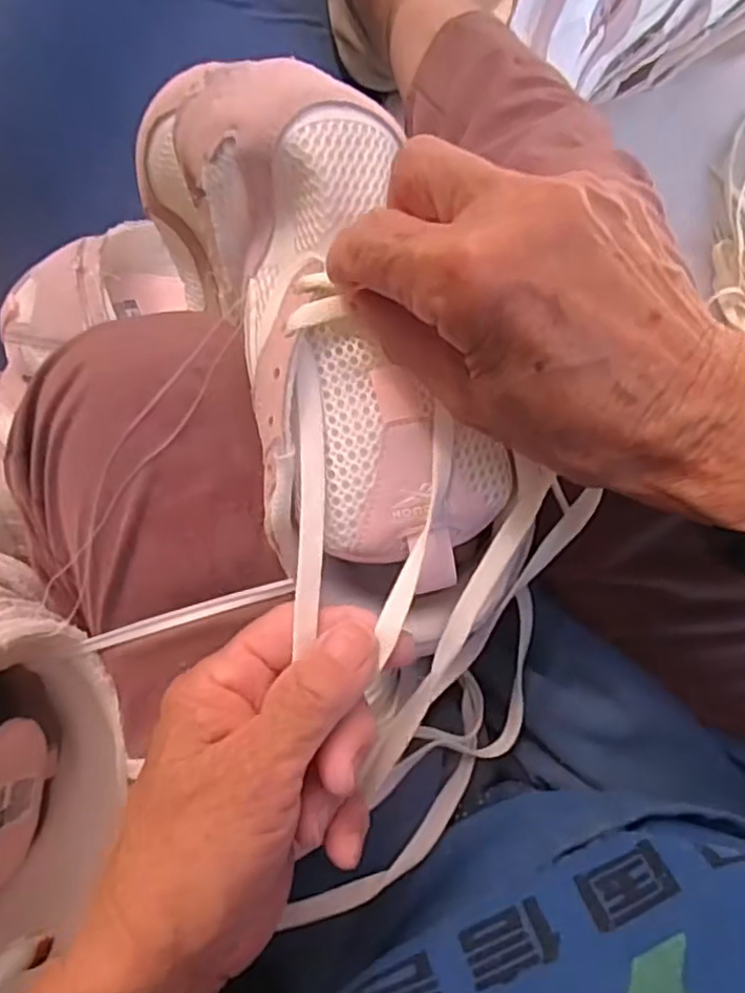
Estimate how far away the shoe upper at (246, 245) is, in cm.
25.7
